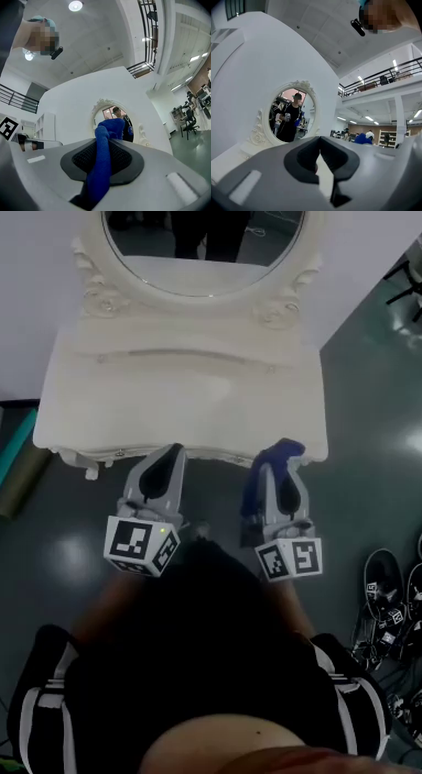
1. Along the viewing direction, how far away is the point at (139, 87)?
678 millimetres
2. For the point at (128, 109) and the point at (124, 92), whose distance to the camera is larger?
The point at (124, 92)
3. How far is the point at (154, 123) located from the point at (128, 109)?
278 millimetres
